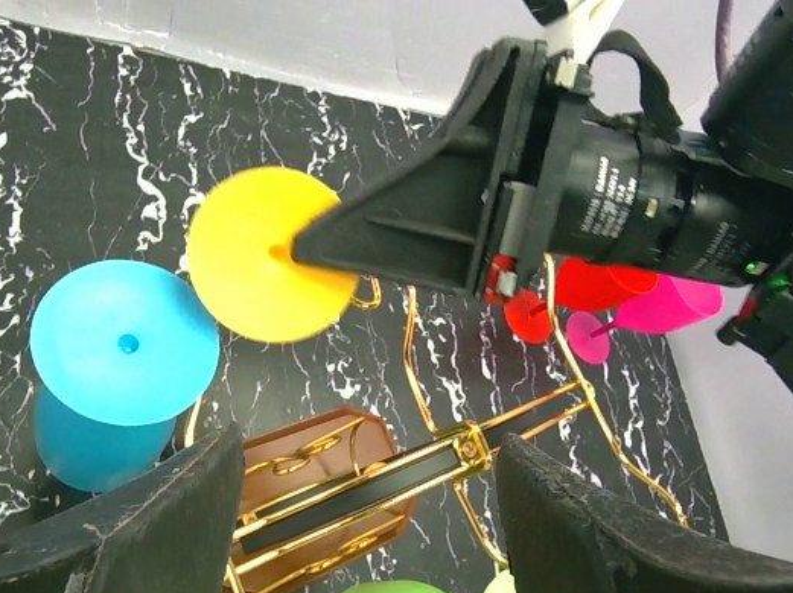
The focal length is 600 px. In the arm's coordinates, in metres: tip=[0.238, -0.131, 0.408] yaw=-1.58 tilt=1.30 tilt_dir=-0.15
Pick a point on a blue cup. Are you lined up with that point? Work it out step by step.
Blue cup: pixel (92, 455)
Going straight down, the gripper lands at: (146, 559)
Error right in the picture ≈ -0.058 m
Error up in the picture ≈ 0.032 m
Picture right, in the arm's axes = (cos(yaw), sin(yaw)) = (cos(-1.58), sin(-1.58)) = (-0.009, -1.000)
Picture up, in the arm's axes = (-sin(yaw), cos(yaw)) = (1.000, -0.009)
Move = error right * picture right + error up * picture up = -0.058 * (-0.009, -1.000) + 0.032 * (1.000, -0.009) = (0.033, 0.058) m
Goal = tip + move = (0.238, -0.131) + (0.033, 0.058) = (0.271, -0.073) m
Length of the move = sqrt(0.033^2 + 0.058^2) = 0.067 m
Lined up (within 0.02 m)? 0.067 >= 0.02, so no
